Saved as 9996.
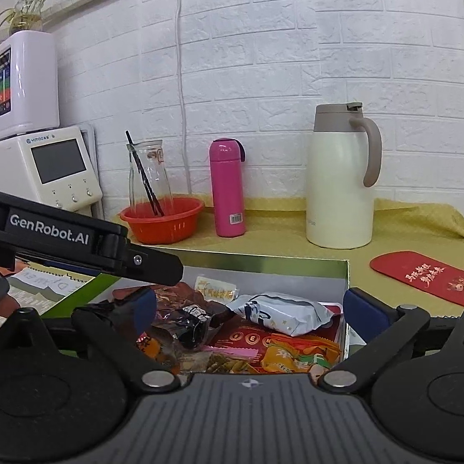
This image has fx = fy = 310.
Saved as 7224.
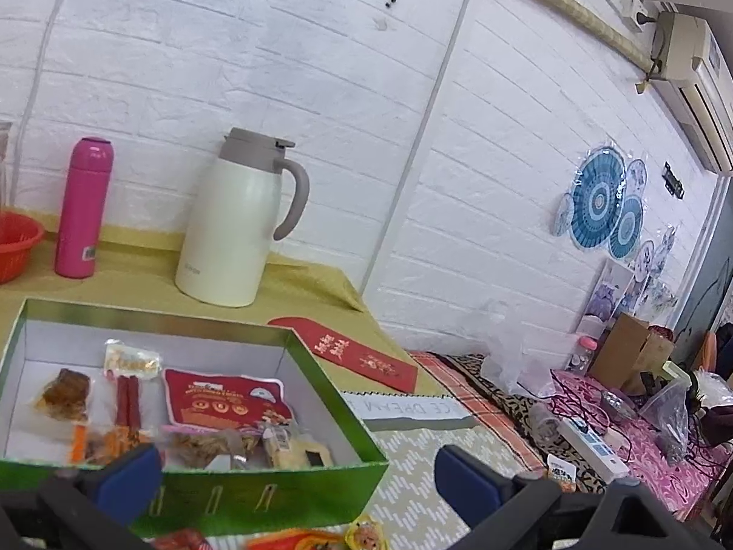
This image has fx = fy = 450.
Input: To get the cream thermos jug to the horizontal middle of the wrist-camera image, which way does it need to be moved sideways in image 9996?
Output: left
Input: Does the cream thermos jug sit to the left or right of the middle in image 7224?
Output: left
